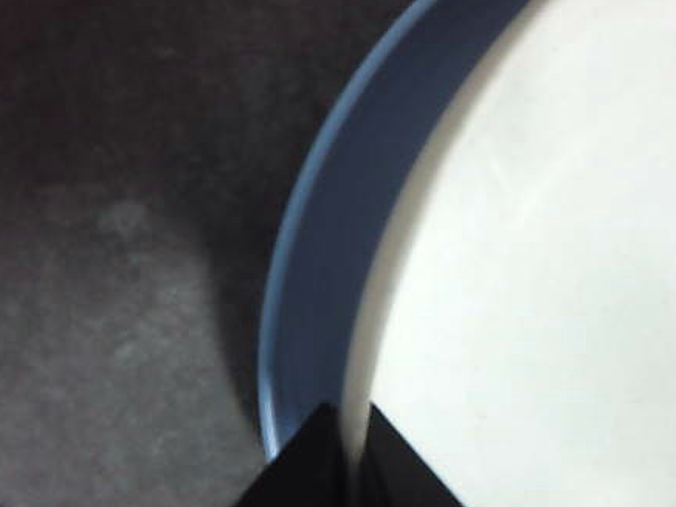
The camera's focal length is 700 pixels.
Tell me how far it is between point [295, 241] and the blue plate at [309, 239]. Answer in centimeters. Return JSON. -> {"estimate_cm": 0.3}
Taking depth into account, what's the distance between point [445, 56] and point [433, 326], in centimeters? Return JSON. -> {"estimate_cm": 6.5}
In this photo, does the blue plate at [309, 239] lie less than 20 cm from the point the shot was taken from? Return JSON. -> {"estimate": true}
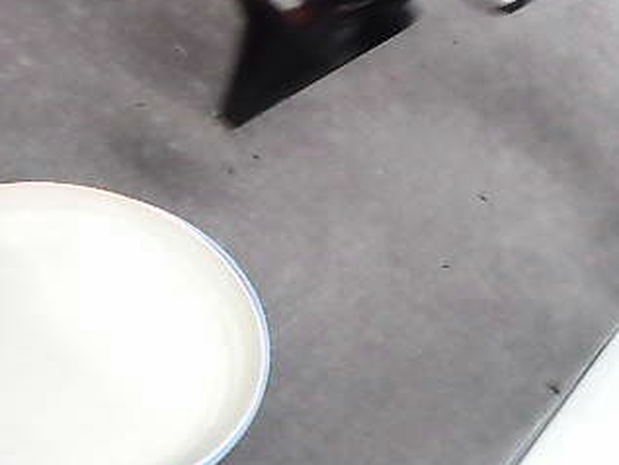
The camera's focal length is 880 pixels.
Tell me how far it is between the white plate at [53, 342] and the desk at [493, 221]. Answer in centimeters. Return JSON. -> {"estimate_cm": 31.4}
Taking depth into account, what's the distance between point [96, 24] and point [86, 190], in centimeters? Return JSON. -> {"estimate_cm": 18.8}
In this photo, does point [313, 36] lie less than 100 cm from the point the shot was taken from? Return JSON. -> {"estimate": true}
